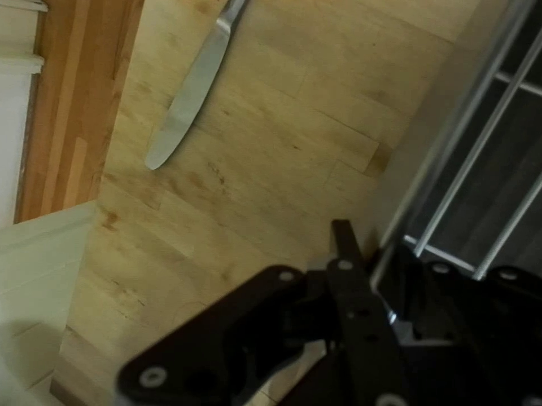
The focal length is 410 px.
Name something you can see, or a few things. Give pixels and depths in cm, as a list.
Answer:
- steel wall (436, 133): 13.1 cm
- table knife (192, 101): 31.1 cm

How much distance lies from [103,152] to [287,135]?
4.683 ft

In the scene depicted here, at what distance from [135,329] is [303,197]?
0.751ft

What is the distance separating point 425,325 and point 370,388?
45mm

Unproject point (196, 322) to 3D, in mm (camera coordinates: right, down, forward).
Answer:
(-18, 29, 100)

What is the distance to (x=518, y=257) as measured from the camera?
0.214 m

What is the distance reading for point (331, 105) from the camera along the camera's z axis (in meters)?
0.274

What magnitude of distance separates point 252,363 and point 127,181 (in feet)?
0.949

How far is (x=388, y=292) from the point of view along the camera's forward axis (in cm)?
14.2

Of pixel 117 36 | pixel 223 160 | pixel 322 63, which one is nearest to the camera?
pixel 322 63

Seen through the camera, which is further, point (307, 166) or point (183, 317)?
point (183, 317)

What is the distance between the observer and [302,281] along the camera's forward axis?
0.118 meters

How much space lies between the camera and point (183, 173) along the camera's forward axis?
0.336 m

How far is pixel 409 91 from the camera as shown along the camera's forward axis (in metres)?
0.252

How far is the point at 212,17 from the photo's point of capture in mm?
291

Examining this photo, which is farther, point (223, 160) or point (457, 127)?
point (223, 160)

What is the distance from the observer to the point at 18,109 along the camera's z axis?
62.74 inches

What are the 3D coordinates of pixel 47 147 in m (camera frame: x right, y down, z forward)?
(-0.880, -0.220, 1.670)
